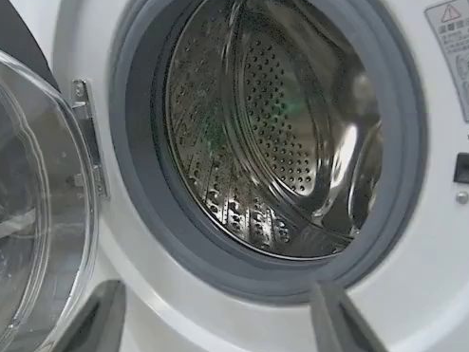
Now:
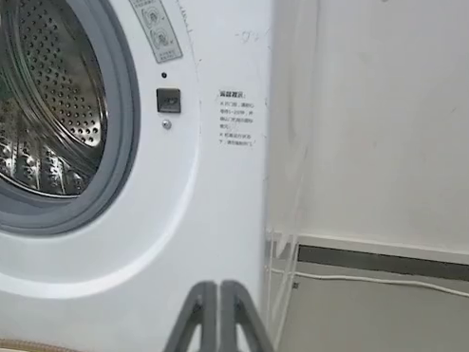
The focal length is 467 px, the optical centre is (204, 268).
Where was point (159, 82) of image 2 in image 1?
[463, 144]
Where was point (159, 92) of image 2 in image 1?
[461, 157]
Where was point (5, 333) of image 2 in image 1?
out of view
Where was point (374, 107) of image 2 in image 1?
out of view
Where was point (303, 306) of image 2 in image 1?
out of view
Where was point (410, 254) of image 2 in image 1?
out of view
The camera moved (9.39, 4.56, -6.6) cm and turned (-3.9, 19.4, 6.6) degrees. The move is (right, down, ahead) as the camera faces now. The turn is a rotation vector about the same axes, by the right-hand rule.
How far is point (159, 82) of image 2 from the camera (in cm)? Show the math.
Match in image 1: (463, 144)
Lens distortion: small
Without the rotation = (463, 144) rotated by (3.9, -19.4, -6.6) degrees = (271, 107)
Shift in x = 271 - 159 = 112 px
Pixels from centre = 271 - 204 = 67 px
Depth = (focal length · move right - pixels from centre · move ahead) / shift = (467 · 9.39 - 67 · (-6.6)) / 112 = (4385.13 - (-442.2)) / 112 = 4827.33 / 112 = 43.1 cm
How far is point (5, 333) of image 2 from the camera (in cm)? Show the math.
Match in image 1: out of view, so can't triangulate
Depth ≈ 65.6 cm
